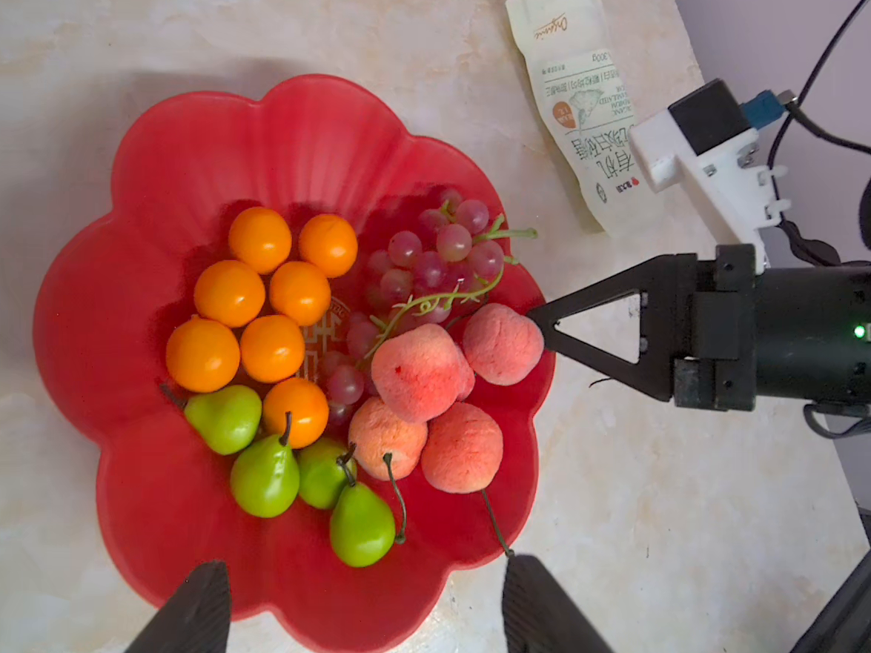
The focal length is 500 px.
In the wrist camera view, aligning the jaws with the fruit bowl at pixel (308,153) takes a move of 2.6 cm to the left and 3.7 cm up.
The green pear at pixel (263,471) lies roughly 13.1 cm from the fingertips.
The distance from the fingertips to the orange fruit at pixel (204,353) is 14.9 cm.
Compared with the fingertips, the orange ball at pixel (273,344) sits off to the side by 4.0 cm to the left.
The along-axis distance from the fingertips to the orange ball at pixel (273,344) works out to 14.5 cm.
The photo places the fruit bowl at pixel (308,153) at a depth of 27.0 cm.
